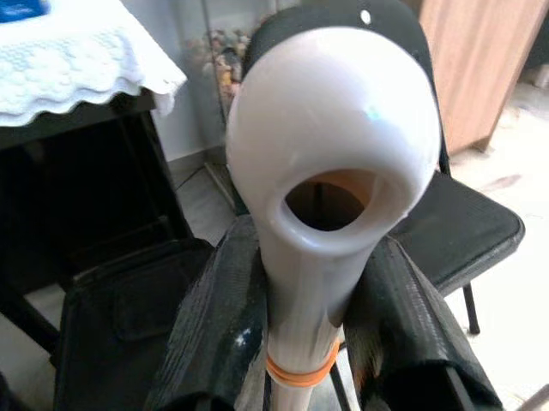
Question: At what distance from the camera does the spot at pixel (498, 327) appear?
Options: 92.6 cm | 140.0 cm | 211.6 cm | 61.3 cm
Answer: 92.6 cm

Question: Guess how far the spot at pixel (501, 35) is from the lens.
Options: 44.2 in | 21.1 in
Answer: 44.2 in

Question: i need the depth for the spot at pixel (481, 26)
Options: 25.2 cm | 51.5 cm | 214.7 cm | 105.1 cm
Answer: 105.1 cm

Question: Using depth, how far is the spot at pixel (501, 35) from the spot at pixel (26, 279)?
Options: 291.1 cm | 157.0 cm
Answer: 157.0 cm

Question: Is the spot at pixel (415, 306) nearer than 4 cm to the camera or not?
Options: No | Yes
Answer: No

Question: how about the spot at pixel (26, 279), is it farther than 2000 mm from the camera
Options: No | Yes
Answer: No

